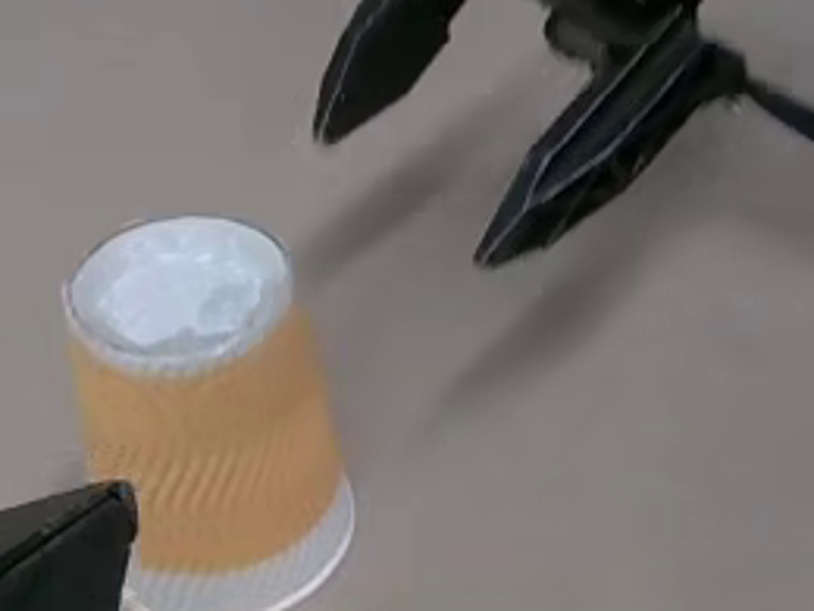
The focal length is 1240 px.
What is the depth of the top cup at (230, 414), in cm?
29.4
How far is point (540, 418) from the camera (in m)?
0.364
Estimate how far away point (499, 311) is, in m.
0.397
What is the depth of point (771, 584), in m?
0.320
